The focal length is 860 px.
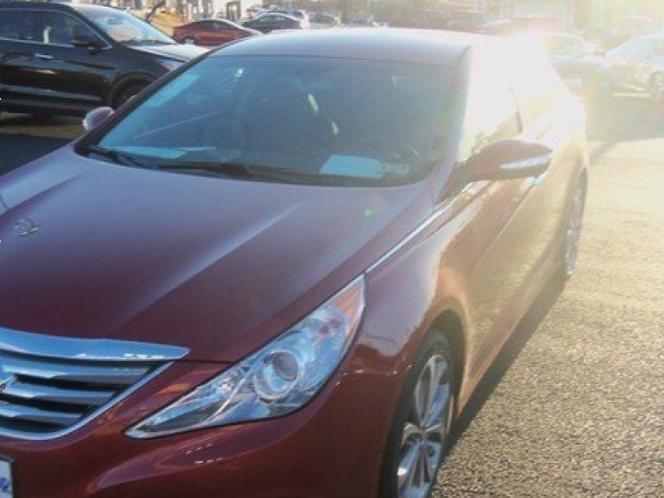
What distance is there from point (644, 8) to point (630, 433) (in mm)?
59773

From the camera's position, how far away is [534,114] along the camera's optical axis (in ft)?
15.4

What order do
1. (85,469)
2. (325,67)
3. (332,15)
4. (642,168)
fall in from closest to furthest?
(85,469) → (325,67) → (642,168) → (332,15)

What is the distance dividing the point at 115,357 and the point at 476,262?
1.55 meters

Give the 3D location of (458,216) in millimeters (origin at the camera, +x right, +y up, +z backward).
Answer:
(467, 120, -3225)

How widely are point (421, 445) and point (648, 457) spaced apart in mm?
1117

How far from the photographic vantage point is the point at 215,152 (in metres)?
3.63

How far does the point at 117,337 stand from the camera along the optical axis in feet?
7.54

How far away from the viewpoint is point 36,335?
232 cm

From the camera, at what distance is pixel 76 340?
2.29 metres

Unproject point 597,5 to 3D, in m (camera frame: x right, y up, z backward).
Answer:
(18.23, 16.74, -60.95)

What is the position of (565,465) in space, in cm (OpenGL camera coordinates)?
(90, -84, -339)

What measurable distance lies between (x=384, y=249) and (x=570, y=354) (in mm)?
2091

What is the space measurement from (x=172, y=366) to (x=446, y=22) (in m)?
42.5

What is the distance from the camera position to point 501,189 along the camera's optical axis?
12.2 feet

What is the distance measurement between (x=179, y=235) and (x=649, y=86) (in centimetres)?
1641

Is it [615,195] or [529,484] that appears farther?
[615,195]

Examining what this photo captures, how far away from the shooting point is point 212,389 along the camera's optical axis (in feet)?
7.38

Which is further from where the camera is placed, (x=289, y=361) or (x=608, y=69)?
(x=608, y=69)

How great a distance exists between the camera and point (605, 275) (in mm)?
5841

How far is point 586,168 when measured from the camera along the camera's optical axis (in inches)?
228

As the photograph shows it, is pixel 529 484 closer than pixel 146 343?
No

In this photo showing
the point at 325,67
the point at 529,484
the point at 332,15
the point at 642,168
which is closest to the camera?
the point at 529,484
